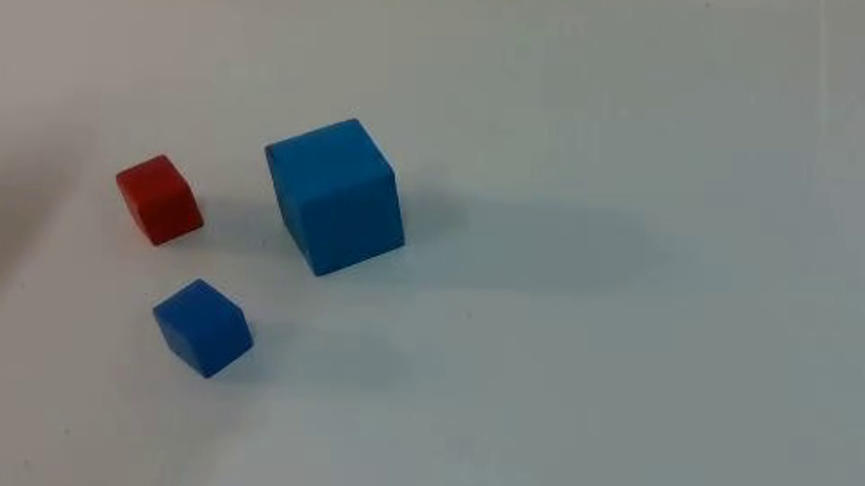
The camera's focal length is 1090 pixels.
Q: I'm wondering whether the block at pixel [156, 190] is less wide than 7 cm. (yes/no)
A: yes
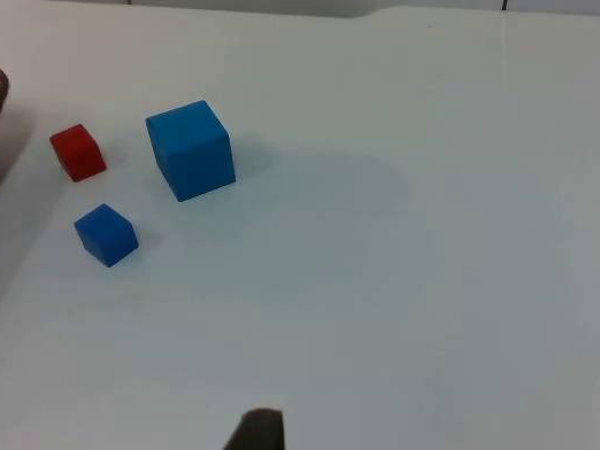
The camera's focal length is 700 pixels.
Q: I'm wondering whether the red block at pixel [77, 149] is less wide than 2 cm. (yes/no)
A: no
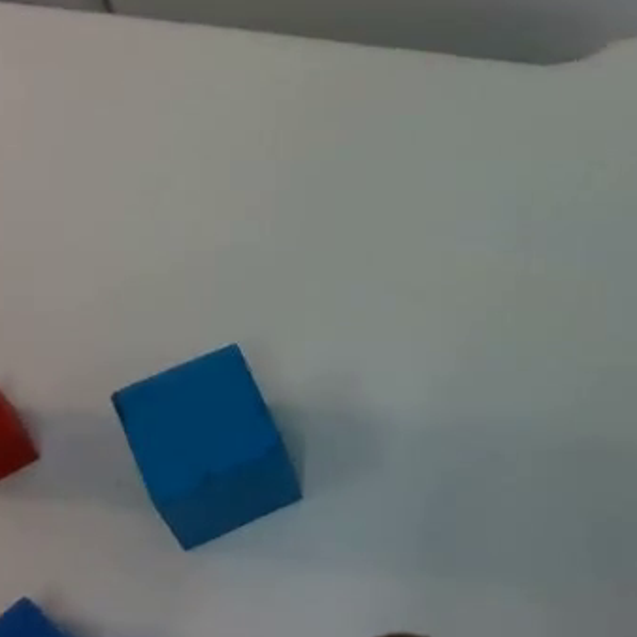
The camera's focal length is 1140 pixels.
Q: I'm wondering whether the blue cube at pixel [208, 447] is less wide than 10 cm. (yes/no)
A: yes
